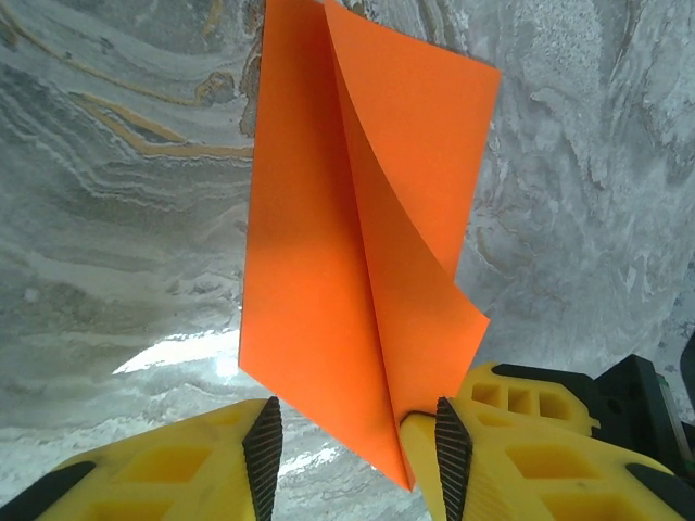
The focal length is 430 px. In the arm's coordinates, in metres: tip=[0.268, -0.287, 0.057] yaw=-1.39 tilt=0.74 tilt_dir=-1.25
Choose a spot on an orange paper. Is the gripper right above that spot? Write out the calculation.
Orange paper: at (361, 330)
Going straight down, the gripper lands at: (259, 345)
Gap right in the image ≈ 0.037 m
Gap up in the image ≈ -0.009 m (as if seen from straight overhead; perspective puts the point's pixel above the landing spot)
Image right, in the arm's axes = (cos(yaw), sin(yaw)) = (cos(-1.39), sin(-1.39)) = (0.180, -0.984)
Image up, in the arm's axes = (-sin(yaw), cos(yaw)) = (0.984, 0.180)
Move = gap right × image right + gap up × image up = 0.037 × (0.180, -0.984) + (-0.009) × (0.984, 0.180) = (-0.002, -0.038) m
New position = tip + move = (0.268, -0.287) + (-0.002, -0.038) = (0.266, -0.325) m
Distance to move = √((-0.002)² + (-0.038)²) = 0.038 m
Lined up (within 0.02 m)? 0.038 ≥ 0.02, so no
